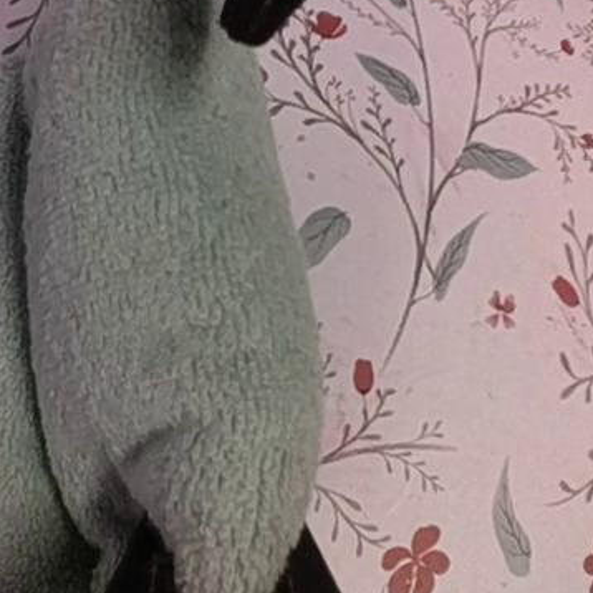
Input: Where's the green towel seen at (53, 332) relative to the claw, left or right?
Output: Left.
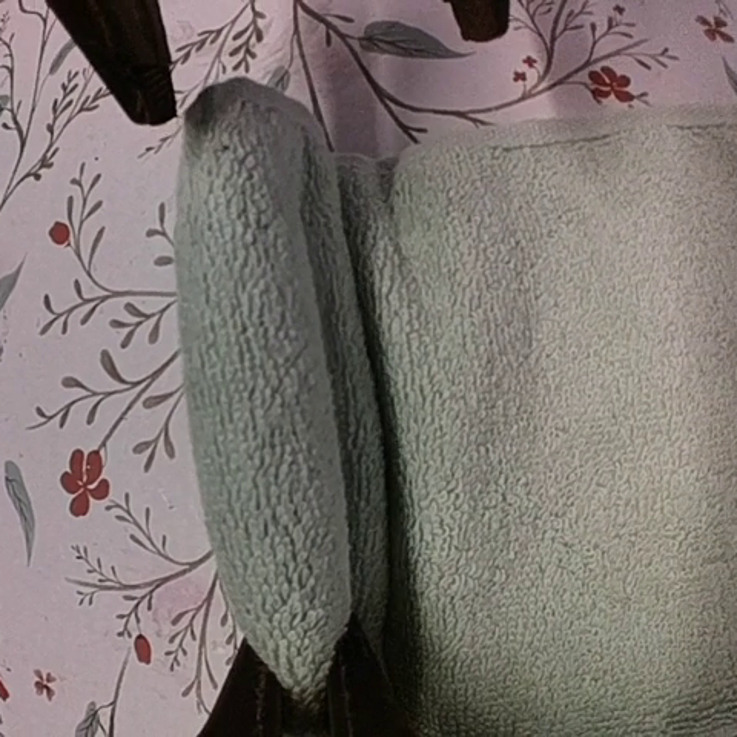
Input: Where's the green towel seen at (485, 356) relative to the claw, left or right?
Output: Right.
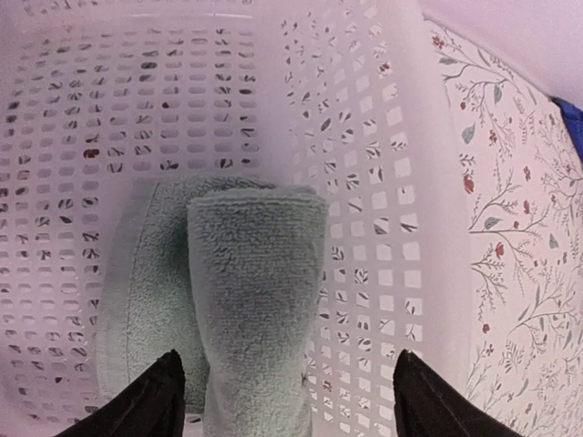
Input: Where's the green towel seen at (256, 240) relative to the claw, left or right?
Output: Left.
